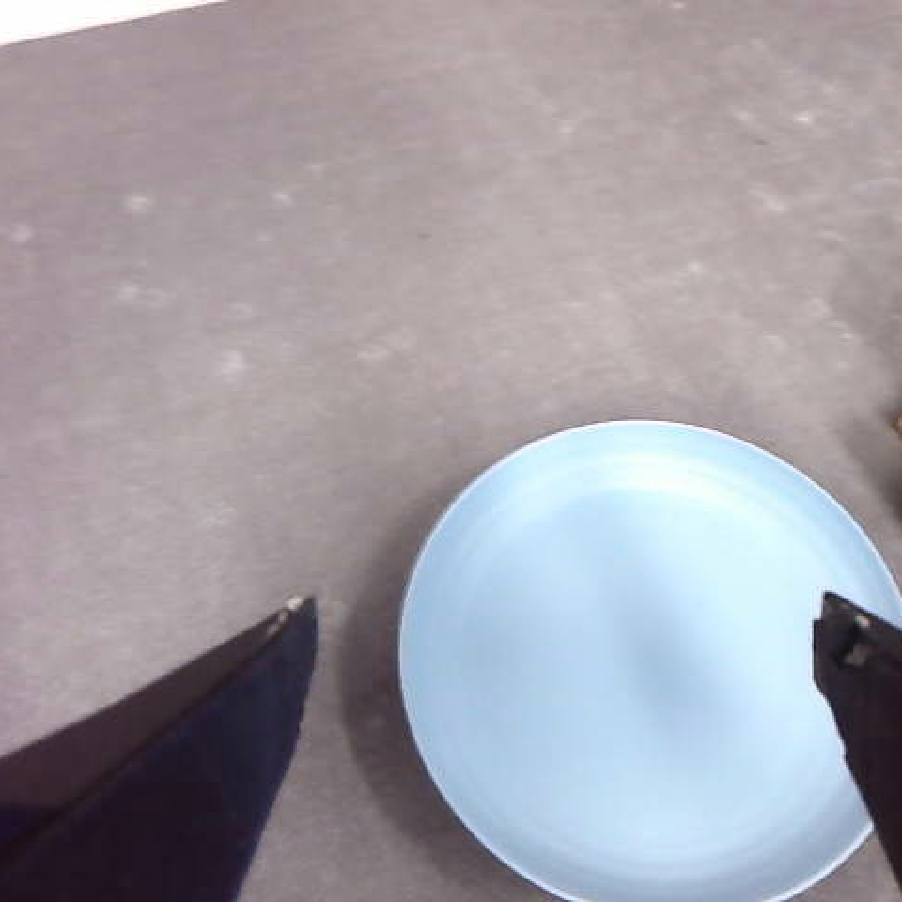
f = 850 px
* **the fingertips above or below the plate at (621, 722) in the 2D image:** above
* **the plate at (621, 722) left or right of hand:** right
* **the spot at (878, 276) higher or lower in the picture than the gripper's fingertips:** higher
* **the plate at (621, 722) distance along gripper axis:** 16.1 cm
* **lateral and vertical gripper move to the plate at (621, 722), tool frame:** 2.1 cm right, then 14.4 cm down
